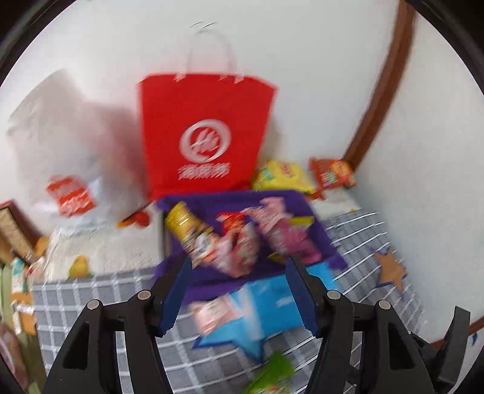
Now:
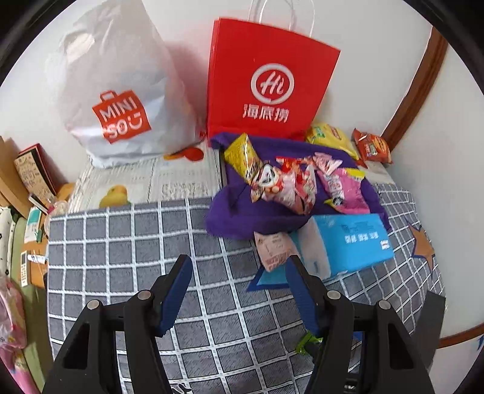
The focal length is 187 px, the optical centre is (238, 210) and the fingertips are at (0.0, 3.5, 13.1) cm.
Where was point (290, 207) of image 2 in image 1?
[225, 273]
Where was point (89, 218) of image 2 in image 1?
[62, 290]
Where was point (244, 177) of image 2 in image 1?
[182, 246]
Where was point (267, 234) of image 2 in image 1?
[206, 300]
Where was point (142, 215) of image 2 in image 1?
[99, 289]
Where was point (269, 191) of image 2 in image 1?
[203, 261]
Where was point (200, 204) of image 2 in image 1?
[146, 275]
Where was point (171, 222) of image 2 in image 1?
[124, 293]
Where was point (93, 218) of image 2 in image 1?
[64, 290]
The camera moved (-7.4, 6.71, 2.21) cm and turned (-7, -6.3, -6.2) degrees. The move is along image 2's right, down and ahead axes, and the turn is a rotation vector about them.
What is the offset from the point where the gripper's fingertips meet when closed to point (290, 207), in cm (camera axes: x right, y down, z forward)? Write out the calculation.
Match in image 1: (225, 273)
Lens distortion: small
Without the rotation = (225, 273) rotated by (7, 6.3, 6.2) degrees = (240, 248)
Disparity in x = 240 - 290 = -50 px
Pixels from centre = 240 - 238 = 2 px
Depth = (focal length × move right - pixels from centre × move ahead) / disparity = (187 × (-7.4) - 2 × 2.21) / (-50) = (-1383.8 - 4.42) / (-50) = -1388.22 / (-50) = 27.8 cm
Right of the camera = (x - centre x) × depth / focal length = (290 - 238) × 27.8 / 187 = 7.7 cm
Down from the camera = (y - centre y) × depth / focal length = (207 - 210) × 27.8 / 187 = -0.4 cm
Offset = (right, down, depth) - fingertips = (7.7, -0.4, 27.8) - (0.0, 3.5, 13.1) = (7.7, -3.9, 14.7) cm
Would closing now pinch that exact spot? no
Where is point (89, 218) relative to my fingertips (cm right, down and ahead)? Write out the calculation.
Match in image 1: (62, 290)
Lens distortion: too large to triangulate
Estimated depth ≈ 21.9 cm
Right of the camera ≈ -22.9 cm
Down from the camera ≈ 1.2 cm
Offset = (right, down, depth) - fingertips = (-22.9, 1.2, 21.9) - (0.0, 3.5, 13.1) = (-22.9, -2.3, 8.8) cm
Would closing now pinch that exact spot? no
